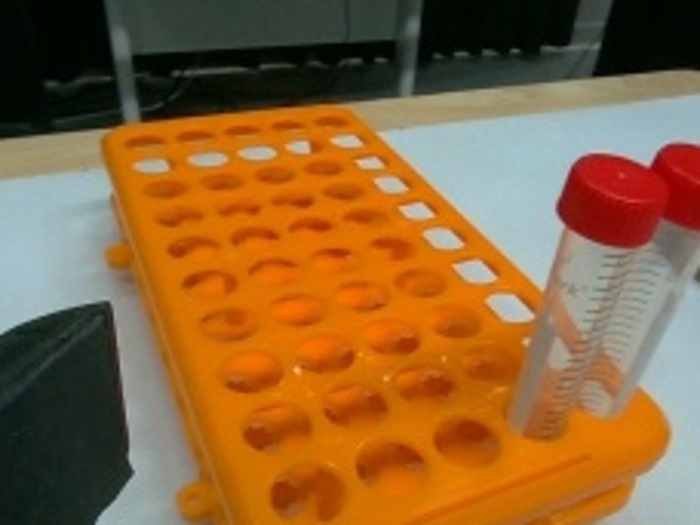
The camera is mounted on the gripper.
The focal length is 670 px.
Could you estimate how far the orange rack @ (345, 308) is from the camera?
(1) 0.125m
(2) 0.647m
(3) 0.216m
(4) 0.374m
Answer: 3
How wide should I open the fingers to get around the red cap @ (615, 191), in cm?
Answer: 1.9cm
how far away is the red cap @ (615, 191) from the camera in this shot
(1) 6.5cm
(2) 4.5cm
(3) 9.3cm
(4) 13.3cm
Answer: 4
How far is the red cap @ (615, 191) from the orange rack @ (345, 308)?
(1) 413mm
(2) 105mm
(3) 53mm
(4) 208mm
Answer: 2
